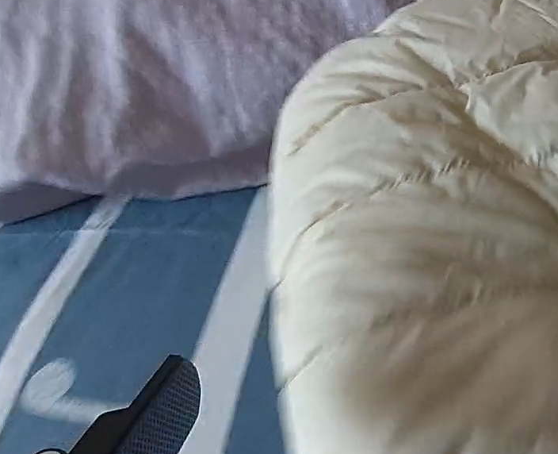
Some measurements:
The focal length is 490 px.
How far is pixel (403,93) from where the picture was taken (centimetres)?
about 17.7 cm
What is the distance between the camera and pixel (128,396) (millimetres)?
about 218 mm
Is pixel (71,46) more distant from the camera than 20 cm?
yes
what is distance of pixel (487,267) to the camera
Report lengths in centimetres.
about 12.3 cm
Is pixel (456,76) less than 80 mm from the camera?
no
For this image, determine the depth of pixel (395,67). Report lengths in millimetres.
about 187 mm
